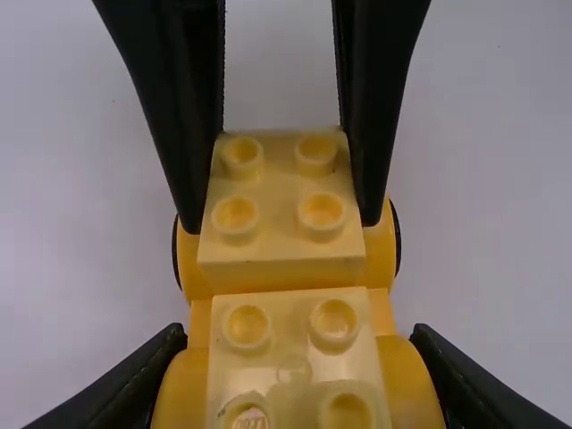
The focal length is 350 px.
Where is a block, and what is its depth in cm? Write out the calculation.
Pixel: (295, 357)
Opposite edges: (209, 357), (378, 357)
Size in the image = 378 - 209 = 169 px
Real size: about 3.3 cm
Depth = focal length * real size / size in the image = 350 * 3.3 / 169 = 6.8 cm
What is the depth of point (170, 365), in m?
0.074
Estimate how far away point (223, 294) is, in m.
0.077
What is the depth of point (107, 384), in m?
0.062
